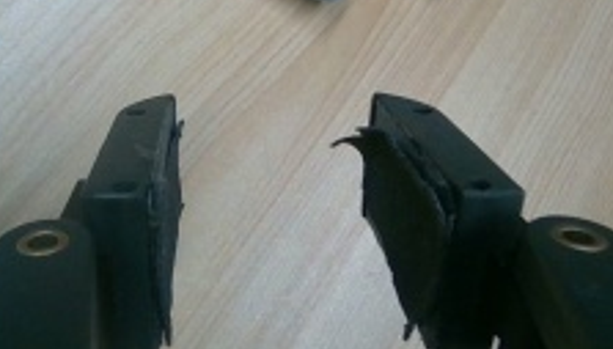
- the surface at (42, 86) camera distance (meters): 0.163
- the surface at (193, 185) camera distance (meters): 0.172
- the surface at (454, 251) camera distance (meters): 0.082
